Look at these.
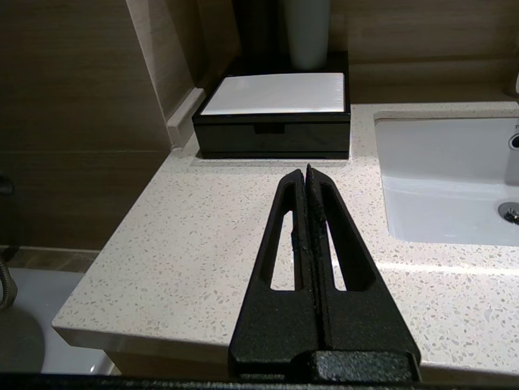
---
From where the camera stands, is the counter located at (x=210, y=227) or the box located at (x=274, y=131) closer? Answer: The counter
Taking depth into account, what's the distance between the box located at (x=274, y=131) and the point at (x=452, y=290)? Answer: About 28.6 cm
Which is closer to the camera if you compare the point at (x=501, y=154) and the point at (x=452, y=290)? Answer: The point at (x=452, y=290)
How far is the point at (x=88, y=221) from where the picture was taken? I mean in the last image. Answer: About 72.7 cm
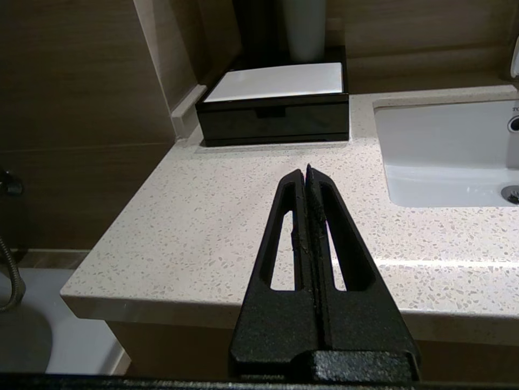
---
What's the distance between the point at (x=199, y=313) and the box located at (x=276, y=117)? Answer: About 28.8 cm
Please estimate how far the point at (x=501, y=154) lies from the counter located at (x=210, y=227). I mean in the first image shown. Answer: About 51.3 cm
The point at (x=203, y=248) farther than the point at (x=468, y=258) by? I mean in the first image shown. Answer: About 5.8 cm
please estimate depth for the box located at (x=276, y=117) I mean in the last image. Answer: About 49.0 cm
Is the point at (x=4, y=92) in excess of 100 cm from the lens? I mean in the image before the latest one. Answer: No
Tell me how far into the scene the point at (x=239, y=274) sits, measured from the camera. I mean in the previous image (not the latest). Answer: About 35.3 cm
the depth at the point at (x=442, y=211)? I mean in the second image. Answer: About 34.7 cm
